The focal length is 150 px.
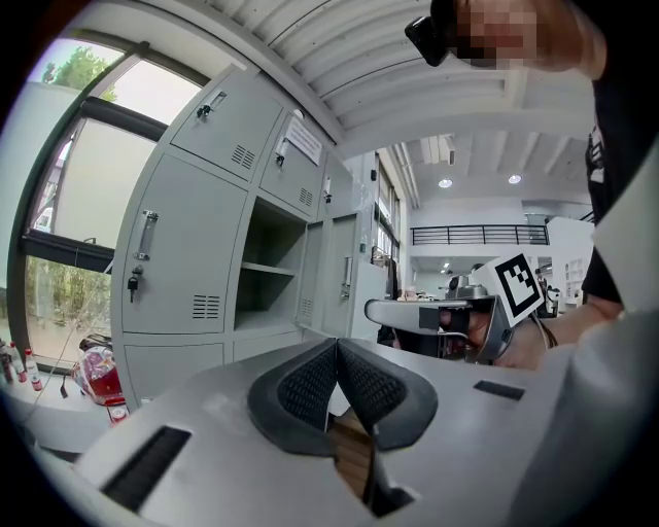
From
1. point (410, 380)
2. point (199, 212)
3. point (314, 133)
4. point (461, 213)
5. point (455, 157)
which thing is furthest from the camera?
point (461, 213)

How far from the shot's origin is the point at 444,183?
5.21m

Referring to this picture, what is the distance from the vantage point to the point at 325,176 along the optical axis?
73.3 cm

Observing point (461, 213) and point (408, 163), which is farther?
point (461, 213)

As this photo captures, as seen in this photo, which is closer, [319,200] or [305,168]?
[305,168]

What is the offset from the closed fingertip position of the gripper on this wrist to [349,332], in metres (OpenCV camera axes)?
(0.046, 0.156, 0.326)

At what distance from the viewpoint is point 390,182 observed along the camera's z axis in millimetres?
5457

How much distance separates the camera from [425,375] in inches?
2.16

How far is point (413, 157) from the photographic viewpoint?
458.7 cm

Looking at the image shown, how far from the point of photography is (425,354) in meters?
0.15

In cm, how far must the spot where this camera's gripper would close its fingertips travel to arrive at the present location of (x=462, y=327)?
12.1

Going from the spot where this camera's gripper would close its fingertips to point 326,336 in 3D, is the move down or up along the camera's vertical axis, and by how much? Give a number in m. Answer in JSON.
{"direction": "down", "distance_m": 0.182}

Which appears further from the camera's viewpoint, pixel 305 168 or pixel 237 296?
pixel 237 296

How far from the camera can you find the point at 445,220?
5.77m

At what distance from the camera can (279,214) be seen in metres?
0.57

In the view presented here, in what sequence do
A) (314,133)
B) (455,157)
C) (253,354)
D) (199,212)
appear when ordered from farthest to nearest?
(455,157) → (314,133) → (253,354) → (199,212)

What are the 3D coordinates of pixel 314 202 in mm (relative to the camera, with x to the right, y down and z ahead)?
(-75, -271, 667)

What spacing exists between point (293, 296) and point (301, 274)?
4.11 inches

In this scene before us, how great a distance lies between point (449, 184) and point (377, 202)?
4.35 m

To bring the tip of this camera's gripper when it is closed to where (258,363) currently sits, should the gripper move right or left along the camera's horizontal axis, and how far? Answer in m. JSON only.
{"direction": "left", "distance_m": 0.044}

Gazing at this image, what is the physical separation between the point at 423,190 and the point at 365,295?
7.35 meters

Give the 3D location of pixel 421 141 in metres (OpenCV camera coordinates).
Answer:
(2.917, -3.929, 3.848)

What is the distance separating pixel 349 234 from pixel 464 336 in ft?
1.41

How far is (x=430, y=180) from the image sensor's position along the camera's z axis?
5.43 metres

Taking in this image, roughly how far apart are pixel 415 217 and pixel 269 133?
7.52 meters

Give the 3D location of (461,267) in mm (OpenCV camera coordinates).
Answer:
(5623, 190, 5558)

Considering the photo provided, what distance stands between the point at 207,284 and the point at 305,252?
370mm
